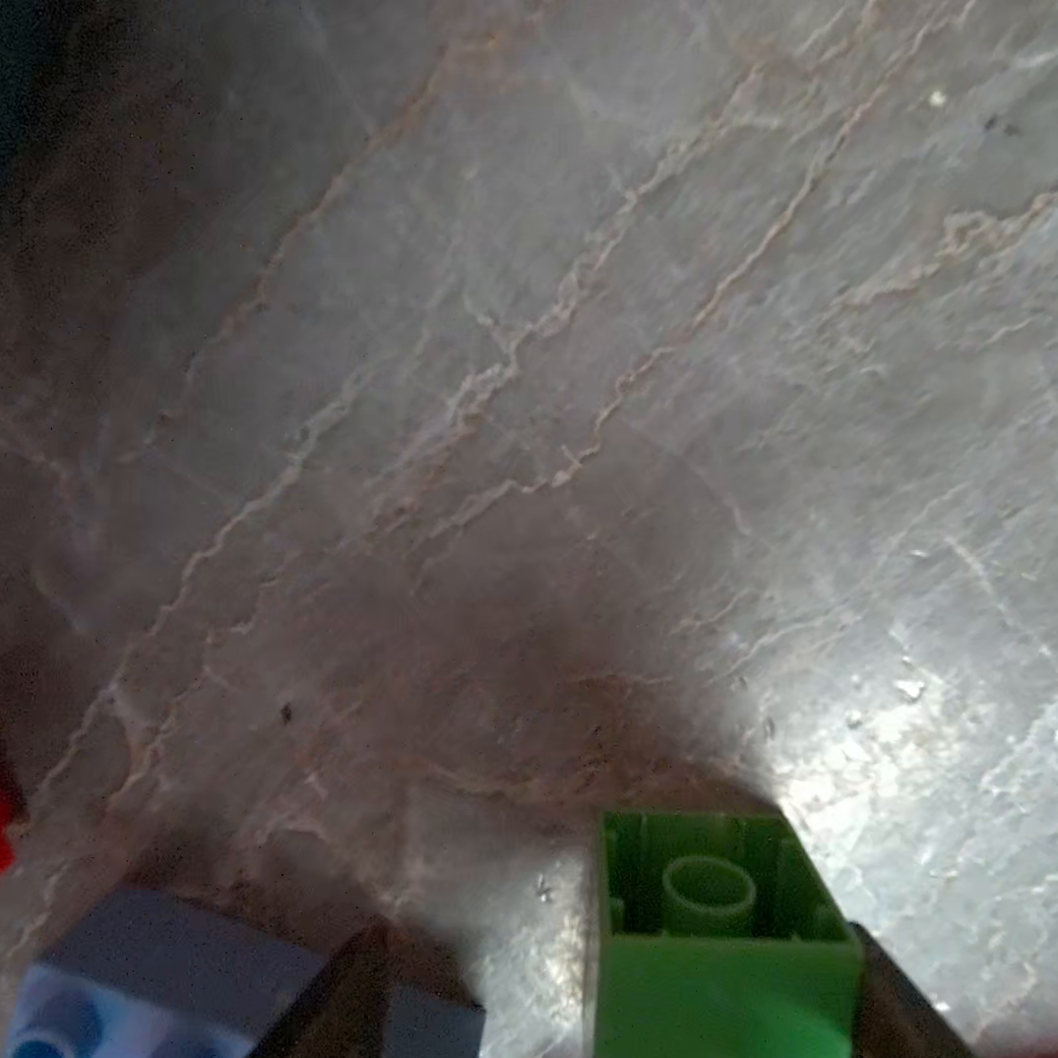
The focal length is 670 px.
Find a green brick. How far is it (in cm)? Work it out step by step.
Pixel: (728, 977)
Endpoints: (595, 994), (855, 1006)
Size in the image = √((855 − 595)² + (1006 − 994)²) = 260 px
Actual size ≈ 3.1 cm
Depth = focal length × actual size ÷ size in the image = 670 × 3.1 ÷ 260 = 8.0 cm
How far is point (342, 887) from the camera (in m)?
0.11
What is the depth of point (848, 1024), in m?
0.08
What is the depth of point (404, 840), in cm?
10.9
